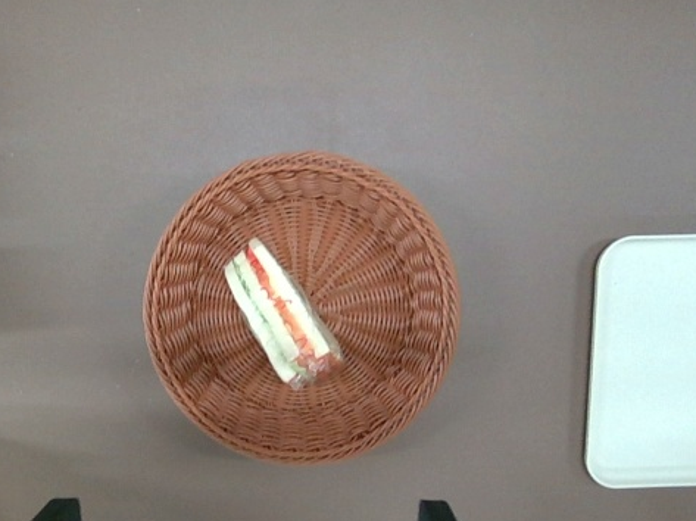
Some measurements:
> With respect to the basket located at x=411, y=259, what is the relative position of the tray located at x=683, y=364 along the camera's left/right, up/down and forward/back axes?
right by 29.0 cm, down by 10.3 cm, forward by 4.0 cm
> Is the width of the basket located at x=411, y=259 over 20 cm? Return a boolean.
true
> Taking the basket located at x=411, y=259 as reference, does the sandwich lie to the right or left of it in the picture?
left
